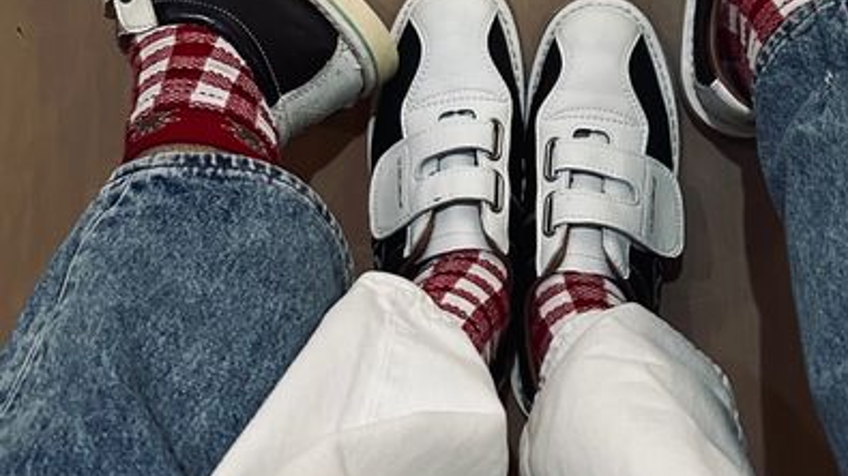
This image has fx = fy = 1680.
Prompt: Need to know the nearer one: the velcro strap buckle located at 621,198 or the jeans hem located at 232,170.
Response: Of the velcro strap buckle located at 621,198 and the jeans hem located at 232,170, nearest the camera position is the jeans hem.

